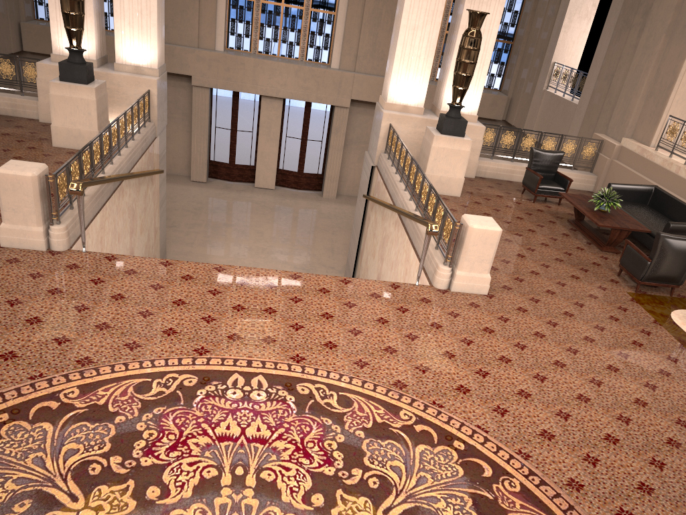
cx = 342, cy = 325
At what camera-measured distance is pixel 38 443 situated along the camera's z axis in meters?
3.89

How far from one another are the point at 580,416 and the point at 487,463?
1209 mm

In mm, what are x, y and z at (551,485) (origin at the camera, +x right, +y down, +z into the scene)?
(1510, 1159, 4284)

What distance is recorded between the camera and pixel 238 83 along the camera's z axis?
1633 centimetres

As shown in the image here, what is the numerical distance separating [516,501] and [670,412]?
2203 mm

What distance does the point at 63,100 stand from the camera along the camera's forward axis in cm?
886

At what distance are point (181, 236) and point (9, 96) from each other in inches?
189

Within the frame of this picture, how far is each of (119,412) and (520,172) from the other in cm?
961

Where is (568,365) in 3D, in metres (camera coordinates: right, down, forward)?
(2.21, 0.39, 5.79)

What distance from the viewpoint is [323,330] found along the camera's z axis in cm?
566

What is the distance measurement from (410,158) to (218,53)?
9.52 m

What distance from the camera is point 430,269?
704 centimetres

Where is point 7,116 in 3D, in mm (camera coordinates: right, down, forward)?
(-5806, -3615, 10220)

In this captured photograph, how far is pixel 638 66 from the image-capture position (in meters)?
11.2

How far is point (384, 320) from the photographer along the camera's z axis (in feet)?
19.7

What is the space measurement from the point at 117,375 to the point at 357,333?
7.25 feet

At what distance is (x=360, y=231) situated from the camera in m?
12.8

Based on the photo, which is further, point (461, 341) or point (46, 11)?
point (46, 11)

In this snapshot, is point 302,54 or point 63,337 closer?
point 63,337

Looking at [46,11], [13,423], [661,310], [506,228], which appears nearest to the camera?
[13,423]

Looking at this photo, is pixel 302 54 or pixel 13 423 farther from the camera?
pixel 302 54

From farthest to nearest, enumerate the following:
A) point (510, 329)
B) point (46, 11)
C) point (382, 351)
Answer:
point (46, 11) → point (510, 329) → point (382, 351)

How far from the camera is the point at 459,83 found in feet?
30.9
